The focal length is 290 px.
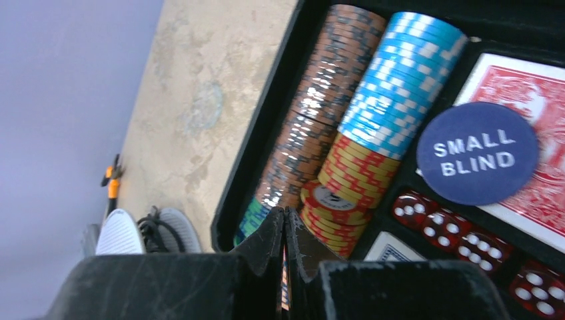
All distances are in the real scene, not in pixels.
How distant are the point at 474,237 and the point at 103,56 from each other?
2.049ft

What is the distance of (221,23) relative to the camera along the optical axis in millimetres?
351

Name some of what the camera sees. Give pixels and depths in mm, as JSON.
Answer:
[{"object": "dice", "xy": [466, 240], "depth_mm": 133}]

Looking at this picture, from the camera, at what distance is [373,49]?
0.17m

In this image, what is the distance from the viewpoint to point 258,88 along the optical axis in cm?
28.8

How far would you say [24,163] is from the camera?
0.54 meters

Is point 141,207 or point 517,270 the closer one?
point 517,270

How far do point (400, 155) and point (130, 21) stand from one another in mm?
571

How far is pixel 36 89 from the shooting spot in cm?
49.5

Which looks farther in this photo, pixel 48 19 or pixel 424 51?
pixel 48 19

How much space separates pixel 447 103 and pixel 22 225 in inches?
30.92

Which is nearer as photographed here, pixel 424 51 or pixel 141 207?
pixel 424 51

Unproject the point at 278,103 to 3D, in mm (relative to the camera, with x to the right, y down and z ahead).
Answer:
(-7, -44, 209)

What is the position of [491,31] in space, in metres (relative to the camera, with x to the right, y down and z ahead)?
(0.090, -0.058, 0.126)

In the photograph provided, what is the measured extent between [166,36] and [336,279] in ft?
1.75

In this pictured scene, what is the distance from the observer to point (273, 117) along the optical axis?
0.697 feet

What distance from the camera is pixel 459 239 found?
5.30 inches

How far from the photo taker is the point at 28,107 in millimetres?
501
